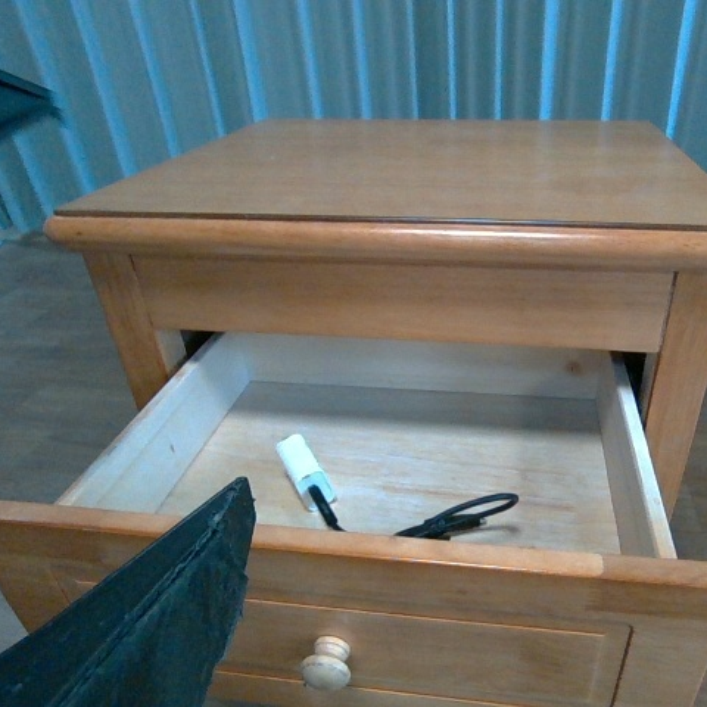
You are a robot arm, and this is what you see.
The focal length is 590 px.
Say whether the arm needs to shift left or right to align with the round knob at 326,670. Left for the round knob at 326,670.
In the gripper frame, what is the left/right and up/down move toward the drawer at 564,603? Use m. Move the gripper 0.049 m right and 0.157 m down.
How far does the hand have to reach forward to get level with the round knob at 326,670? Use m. That'd be 0.094 m.
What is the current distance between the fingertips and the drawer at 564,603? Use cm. 19.1 cm in a straight line.
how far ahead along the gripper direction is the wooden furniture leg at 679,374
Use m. About 0.278 m along the axis.
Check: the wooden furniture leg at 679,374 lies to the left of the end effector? No
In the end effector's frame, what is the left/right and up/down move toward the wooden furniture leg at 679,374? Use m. You'd move 0.163 m right and 0.146 m down.
